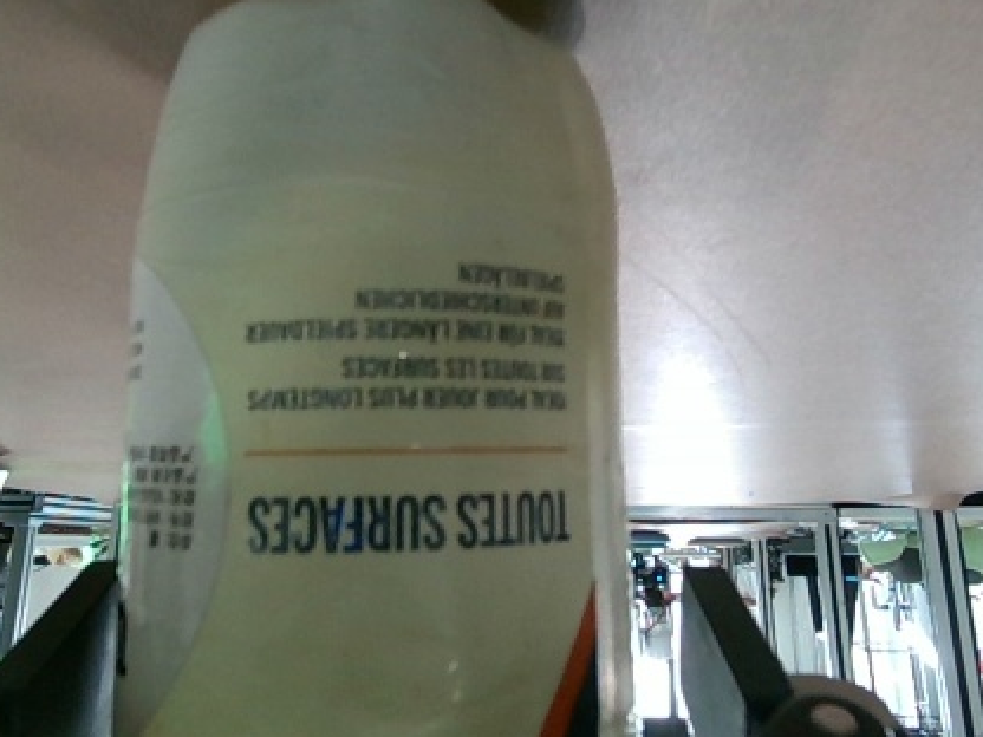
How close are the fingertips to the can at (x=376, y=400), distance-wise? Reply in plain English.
The straight-line distance between the gripper tips and the can at (x=376, y=400) is 7.2 cm.

